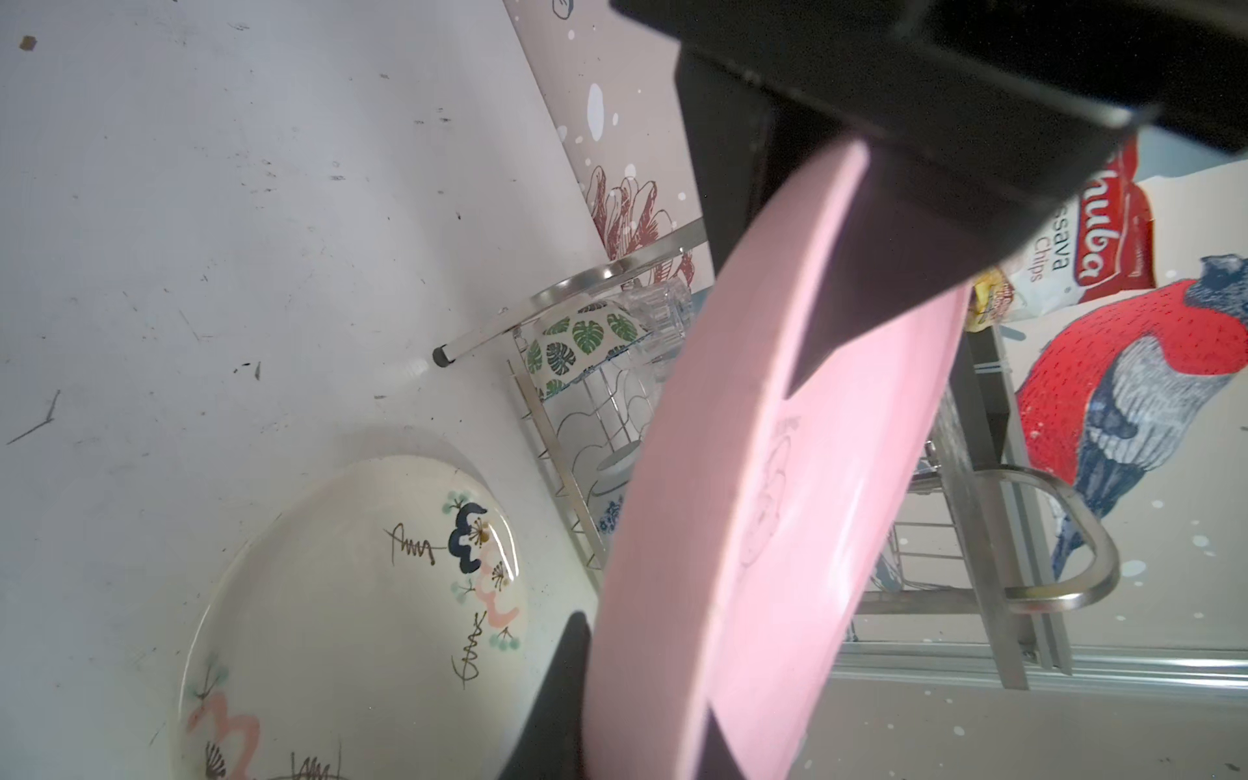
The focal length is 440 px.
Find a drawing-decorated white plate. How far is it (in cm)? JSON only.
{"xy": [351, 608], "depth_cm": 25.2}
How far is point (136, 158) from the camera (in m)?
0.24
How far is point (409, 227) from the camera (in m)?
0.37
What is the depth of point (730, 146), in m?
0.07
